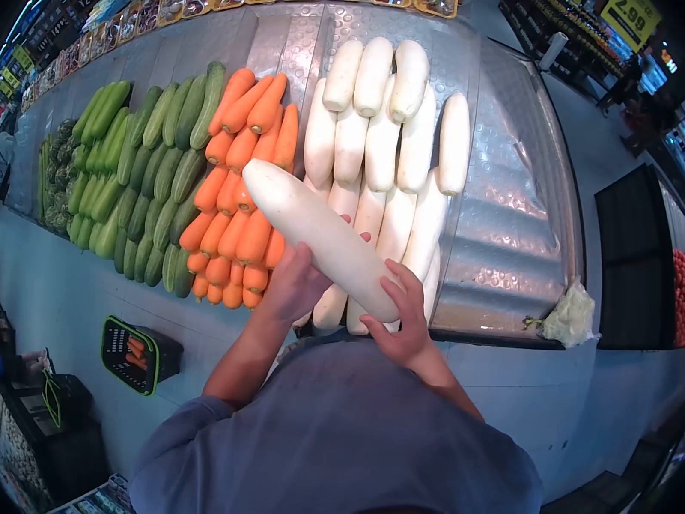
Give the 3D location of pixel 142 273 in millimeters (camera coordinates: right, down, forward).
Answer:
(-567, 47, 592)

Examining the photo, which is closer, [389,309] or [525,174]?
[389,309]

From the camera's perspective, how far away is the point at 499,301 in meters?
0.65

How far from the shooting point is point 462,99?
18.40 inches

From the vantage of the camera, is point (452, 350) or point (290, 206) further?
point (452, 350)

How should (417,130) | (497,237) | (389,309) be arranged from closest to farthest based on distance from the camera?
(389,309)
(417,130)
(497,237)

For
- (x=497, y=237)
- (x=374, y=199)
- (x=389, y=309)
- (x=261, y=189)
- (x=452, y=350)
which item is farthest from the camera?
(x=452, y=350)

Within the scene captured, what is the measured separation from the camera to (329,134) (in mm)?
500

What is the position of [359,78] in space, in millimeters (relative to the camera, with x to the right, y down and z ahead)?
(37, -357, 439)

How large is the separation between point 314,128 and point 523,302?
741 millimetres

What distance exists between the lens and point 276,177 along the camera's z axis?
0.29 m

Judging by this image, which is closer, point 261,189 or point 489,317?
point 261,189

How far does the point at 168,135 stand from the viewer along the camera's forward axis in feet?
1.67

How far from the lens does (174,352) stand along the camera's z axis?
4.712 ft

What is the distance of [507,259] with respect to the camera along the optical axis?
2.066 ft

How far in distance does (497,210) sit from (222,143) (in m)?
0.69

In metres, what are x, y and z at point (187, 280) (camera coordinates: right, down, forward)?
(-0.383, 0.058, 0.573)

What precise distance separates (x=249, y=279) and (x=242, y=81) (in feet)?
1.53

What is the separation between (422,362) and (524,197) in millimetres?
540

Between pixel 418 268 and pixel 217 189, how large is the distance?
466 millimetres

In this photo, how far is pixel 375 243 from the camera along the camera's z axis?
56.1 centimetres

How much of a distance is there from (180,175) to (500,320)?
3.122ft

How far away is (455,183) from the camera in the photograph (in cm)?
48.1
